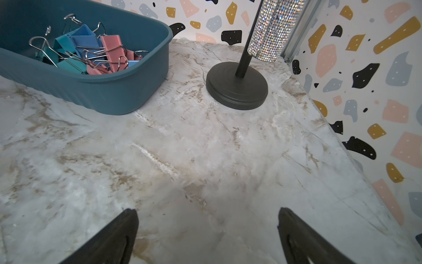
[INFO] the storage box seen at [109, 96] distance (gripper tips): 6.3 inches
